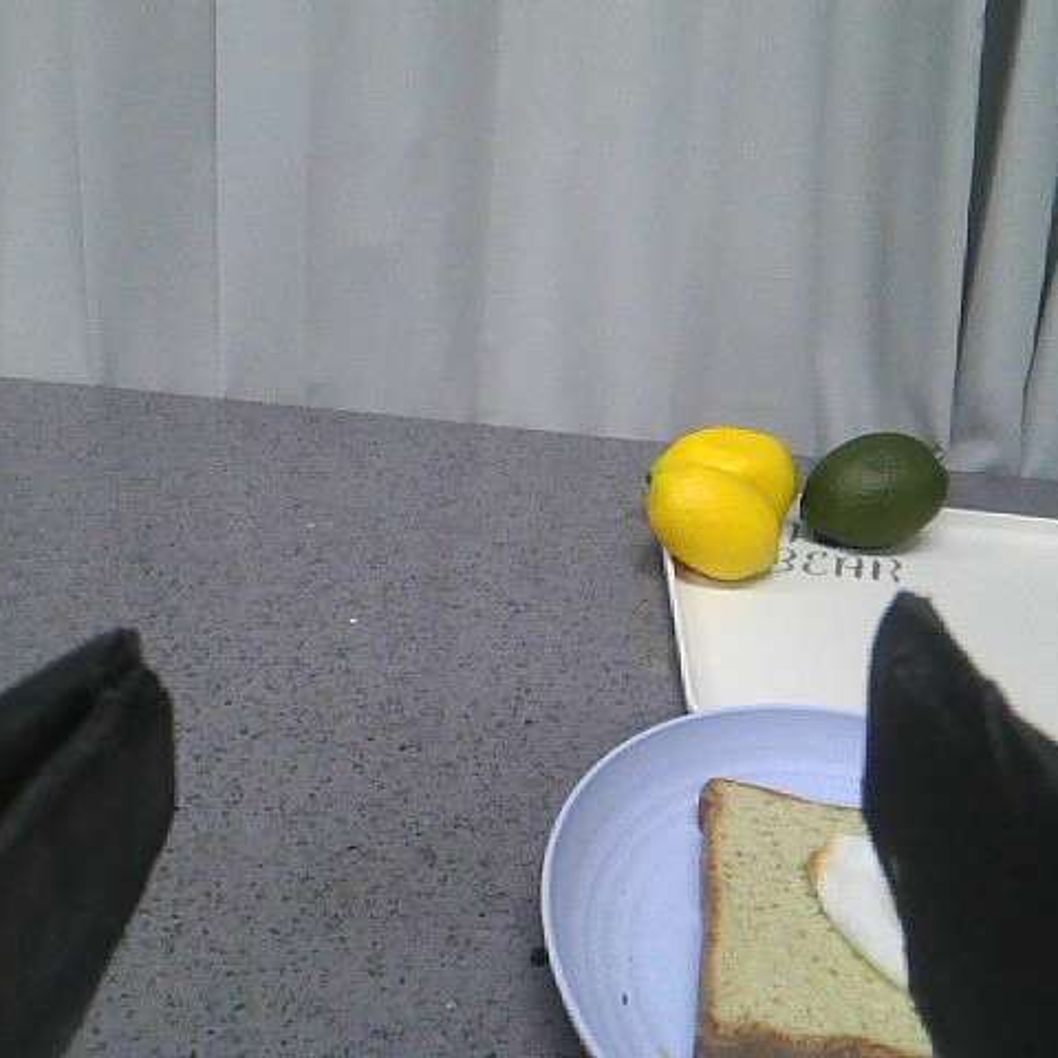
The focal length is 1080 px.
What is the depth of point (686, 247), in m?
0.73
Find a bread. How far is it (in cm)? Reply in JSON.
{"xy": [787, 986], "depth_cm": 32.7}
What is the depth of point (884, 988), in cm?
32.9
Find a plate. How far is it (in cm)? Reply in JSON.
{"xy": [620, 882], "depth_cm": 38.1}
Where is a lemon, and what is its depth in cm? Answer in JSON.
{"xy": [713, 519], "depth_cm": 57.2}
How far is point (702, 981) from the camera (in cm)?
33.6
